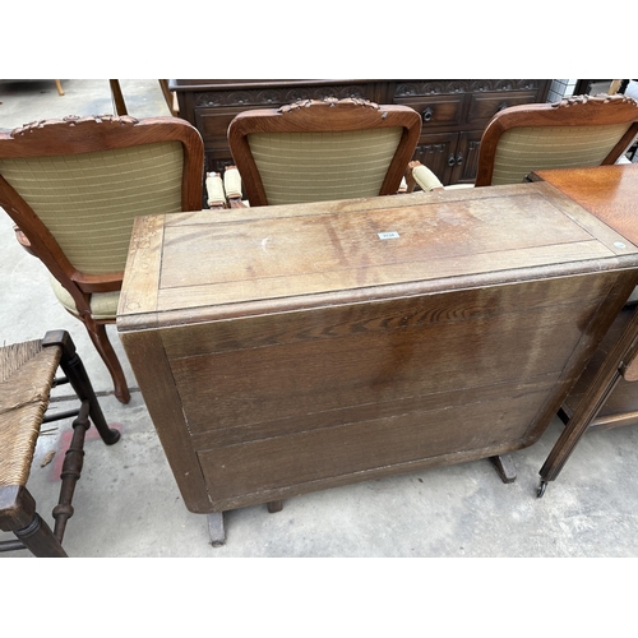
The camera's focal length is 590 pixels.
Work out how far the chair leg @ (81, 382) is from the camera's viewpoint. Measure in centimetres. From where the picture was taken, the chair leg @ (81, 382) is about 159.0 centimetres away.
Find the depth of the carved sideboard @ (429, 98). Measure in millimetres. The z-distance from the camera to the carved sideboard @ (429, 98) is 2440 millimetres.
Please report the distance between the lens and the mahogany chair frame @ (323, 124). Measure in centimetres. Measured from the camera, the mahogany chair frame @ (323, 124) is 138.6 centimetres away.
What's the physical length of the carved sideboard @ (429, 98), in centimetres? The longest side of the carved sideboard @ (429, 98) is approximately 151.6 centimetres.
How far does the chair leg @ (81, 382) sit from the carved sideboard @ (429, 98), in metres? The straight-line distance between the carved sideboard @ (429, 98) and the chair leg @ (81, 382) is 1.761 metres.
